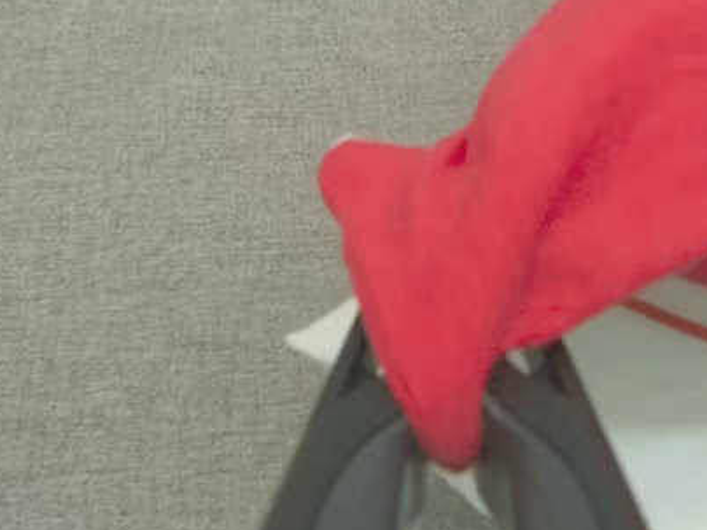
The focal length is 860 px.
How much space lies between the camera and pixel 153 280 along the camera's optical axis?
8.63 inches

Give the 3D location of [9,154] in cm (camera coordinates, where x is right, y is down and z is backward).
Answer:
(-9.4, -3.1, -24.2)

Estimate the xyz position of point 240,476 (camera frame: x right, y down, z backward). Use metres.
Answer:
(-0.024, 0.047, -0.195)

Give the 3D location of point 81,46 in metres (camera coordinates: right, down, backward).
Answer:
(-0.082, -0.066, -0.261)

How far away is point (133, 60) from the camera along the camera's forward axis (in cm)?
25.7

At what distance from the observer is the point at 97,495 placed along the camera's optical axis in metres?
0.195

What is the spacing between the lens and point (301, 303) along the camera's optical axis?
0.213m

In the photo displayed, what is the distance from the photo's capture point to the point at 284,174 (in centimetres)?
23.2

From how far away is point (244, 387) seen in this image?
0.204 m

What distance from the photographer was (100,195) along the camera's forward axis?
233 millimetres

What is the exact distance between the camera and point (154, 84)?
0.824ft

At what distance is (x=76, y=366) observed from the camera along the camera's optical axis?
21.0 centimetres
